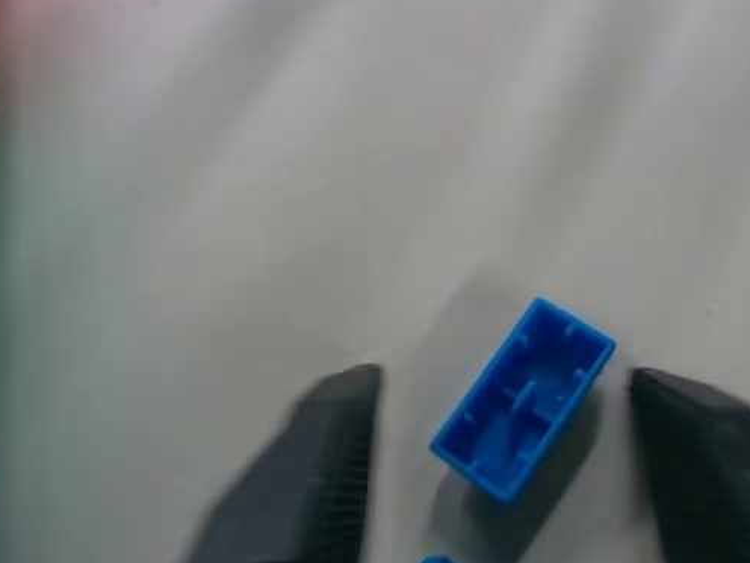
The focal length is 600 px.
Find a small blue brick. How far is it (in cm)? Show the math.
Position in the image: (499, 435)
Opposite edges: (469, 477), (580, 321)
Span in the image = √((580 − 469)² + (477 − 321)²) = 191 px
Actual span ≈ 3.3 cm
Depth = focal length × actual span ÷ span in the image = 600 × 3.3 ÷ 191 = 10.4 cm
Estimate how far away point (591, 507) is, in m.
0.103
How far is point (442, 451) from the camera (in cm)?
9.9
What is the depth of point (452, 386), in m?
0.116
